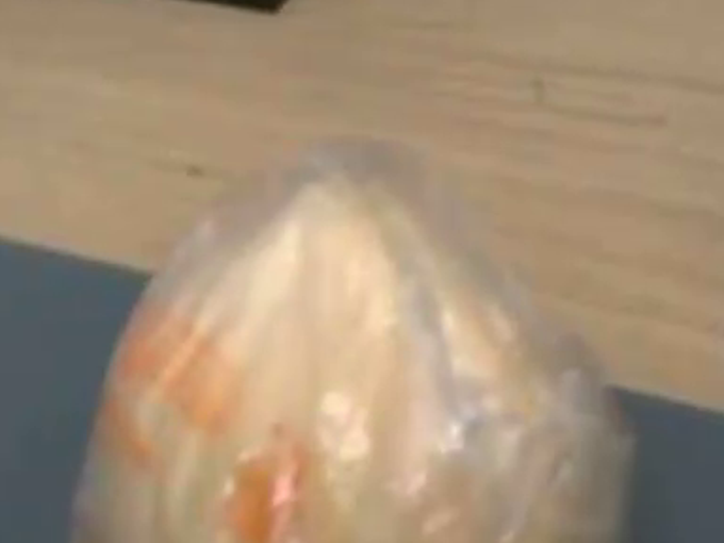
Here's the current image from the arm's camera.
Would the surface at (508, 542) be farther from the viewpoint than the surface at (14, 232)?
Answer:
No
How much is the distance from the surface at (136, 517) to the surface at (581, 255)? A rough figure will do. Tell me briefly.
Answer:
Roughly 6 inches in a straight line.
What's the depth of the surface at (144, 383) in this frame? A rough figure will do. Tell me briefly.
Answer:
5 inches or so.
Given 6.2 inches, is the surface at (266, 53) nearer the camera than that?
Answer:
No
